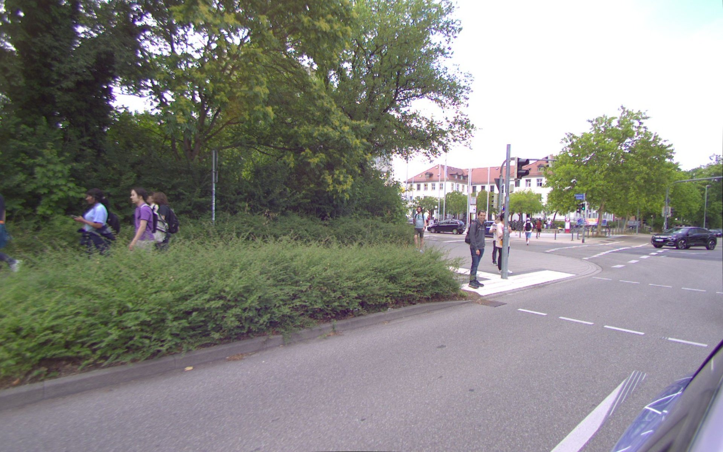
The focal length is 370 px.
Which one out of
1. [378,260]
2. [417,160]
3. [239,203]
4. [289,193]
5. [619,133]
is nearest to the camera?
[378,260]

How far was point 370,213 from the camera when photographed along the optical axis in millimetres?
17243

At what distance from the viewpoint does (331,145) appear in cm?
1547

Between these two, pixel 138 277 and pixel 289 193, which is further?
pixel 289 193

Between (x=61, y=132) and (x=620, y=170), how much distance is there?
4155 centimetres

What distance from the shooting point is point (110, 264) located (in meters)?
4.31

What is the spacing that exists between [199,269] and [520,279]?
816 centimetres

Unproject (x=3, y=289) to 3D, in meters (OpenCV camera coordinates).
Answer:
(-3.02, 0.56, 3.20)

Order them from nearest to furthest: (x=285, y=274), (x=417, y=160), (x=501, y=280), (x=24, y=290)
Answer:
(x=24, y=290) < (x=285, y=274) < (x=501, y=280) < (x=417, y=160)

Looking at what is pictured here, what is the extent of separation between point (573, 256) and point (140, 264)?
17940 millimetres

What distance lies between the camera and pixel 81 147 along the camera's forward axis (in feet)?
37.9

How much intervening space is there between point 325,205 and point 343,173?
1.37m

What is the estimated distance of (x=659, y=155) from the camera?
109ft

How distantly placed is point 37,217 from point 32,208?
0.28 meters

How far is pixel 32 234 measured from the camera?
8.28 m

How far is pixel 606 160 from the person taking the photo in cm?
3472

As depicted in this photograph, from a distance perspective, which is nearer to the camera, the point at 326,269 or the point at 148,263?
the point at 148,263

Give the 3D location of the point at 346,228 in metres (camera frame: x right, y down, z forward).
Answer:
(-0.37, 0.24, 13.70)

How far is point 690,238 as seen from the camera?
25.2 m

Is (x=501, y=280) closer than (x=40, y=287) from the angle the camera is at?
No

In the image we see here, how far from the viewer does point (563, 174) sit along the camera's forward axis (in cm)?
3516

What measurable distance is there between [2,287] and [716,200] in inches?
3633

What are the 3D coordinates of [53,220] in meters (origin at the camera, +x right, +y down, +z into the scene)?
(-6.85, -0.03, 8.44)
